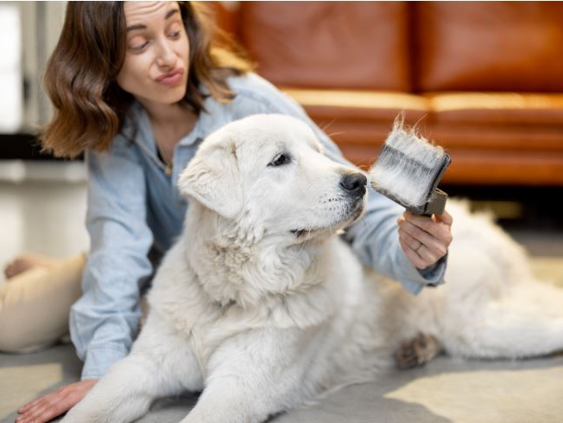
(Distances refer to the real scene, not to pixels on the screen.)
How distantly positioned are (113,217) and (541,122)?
2870 mm

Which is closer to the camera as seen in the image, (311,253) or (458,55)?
(311,253)

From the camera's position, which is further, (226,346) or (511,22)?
(511,22)

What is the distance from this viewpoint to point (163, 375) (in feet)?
6.71

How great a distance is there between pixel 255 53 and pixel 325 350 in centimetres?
336

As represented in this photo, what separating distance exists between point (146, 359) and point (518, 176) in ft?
9.90

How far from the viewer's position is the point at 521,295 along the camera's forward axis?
272 centimetres

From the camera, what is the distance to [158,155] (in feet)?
8.61

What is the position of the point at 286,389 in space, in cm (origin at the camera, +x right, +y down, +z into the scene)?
(1, 54, 202)

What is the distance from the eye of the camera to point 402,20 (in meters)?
5.23

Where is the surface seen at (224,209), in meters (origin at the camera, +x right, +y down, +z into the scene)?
(-0.16, 0.00, 1.88)

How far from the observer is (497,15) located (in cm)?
504

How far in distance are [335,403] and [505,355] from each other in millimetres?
760

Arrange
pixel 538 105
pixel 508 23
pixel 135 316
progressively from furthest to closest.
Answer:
pixel 508 23 > pixel 538 105 > pixel 135 316

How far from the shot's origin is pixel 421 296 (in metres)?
2.53

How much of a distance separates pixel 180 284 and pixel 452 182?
3.81 m

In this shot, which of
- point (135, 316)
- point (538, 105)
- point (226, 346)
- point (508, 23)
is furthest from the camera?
point (508, 23)

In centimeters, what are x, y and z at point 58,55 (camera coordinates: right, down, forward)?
(-80, -56, 241)

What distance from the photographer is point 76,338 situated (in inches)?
93.3

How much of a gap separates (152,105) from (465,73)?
10.3 ft

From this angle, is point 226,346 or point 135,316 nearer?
point 226,346

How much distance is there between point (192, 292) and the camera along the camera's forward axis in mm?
2096

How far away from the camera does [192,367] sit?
207 centimetres
